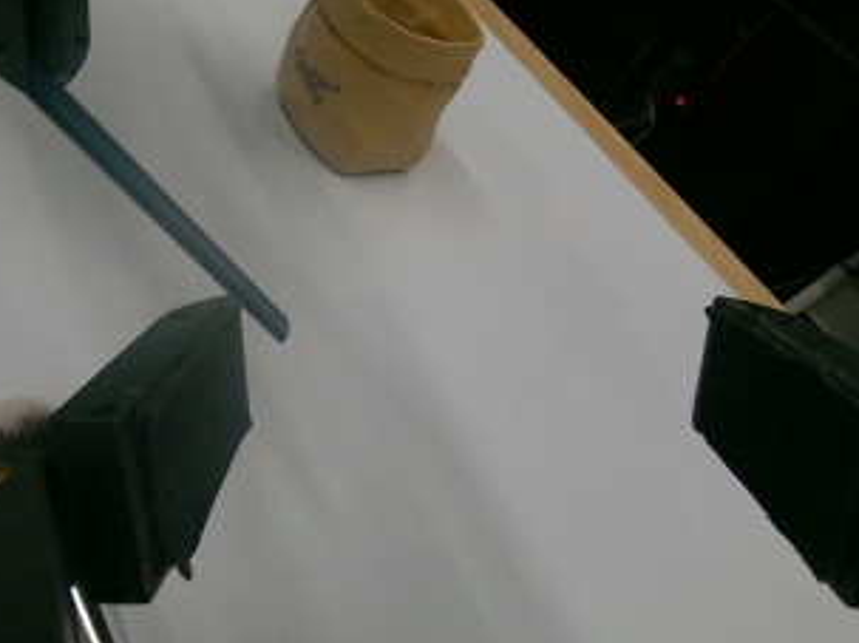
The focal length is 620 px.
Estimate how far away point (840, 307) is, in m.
1.478
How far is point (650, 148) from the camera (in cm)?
193.8
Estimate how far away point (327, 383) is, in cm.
21.6
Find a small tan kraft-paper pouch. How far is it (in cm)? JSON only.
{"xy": [378, 66], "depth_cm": 25.6}
